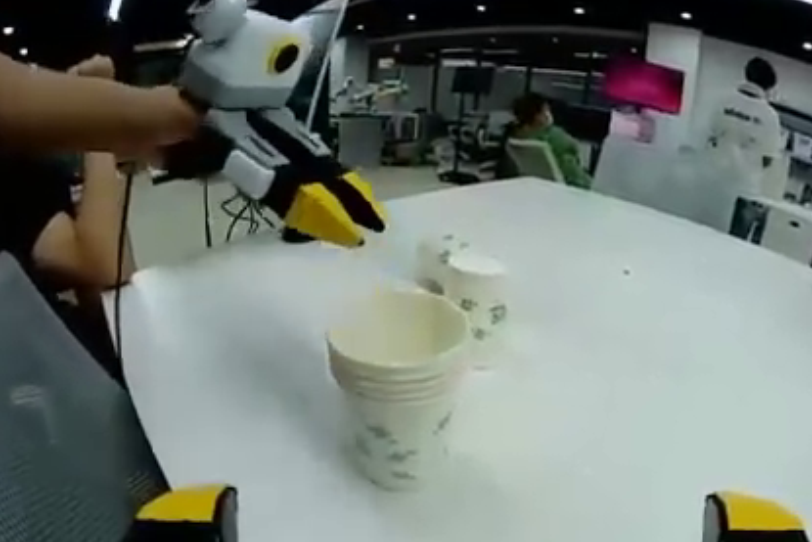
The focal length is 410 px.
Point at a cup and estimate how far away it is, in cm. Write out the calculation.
Position in the image: (398, 439)
Edge pixels: (343, 389), (458, 389)
Apparent span = 458 − 343 = 115 px
Real span ≈ 5.8 cm
Depth = focal length × real span / apparent span = 410 × 5.8 / 115 = 20.7 cm
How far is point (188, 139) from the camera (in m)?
0.225
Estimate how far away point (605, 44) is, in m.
4.271
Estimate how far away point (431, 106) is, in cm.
514.5
